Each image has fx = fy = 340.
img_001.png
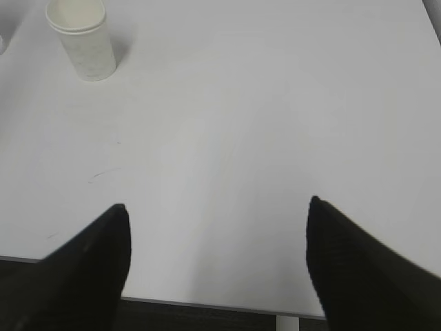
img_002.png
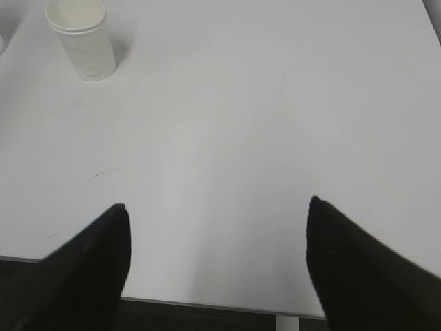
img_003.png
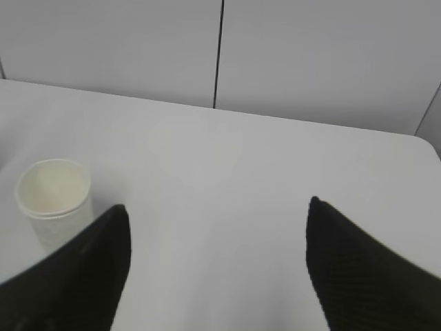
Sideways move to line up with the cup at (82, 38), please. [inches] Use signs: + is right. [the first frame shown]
-5.8
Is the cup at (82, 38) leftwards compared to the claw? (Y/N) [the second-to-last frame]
Y
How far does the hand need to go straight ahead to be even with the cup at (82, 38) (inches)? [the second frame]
12.1
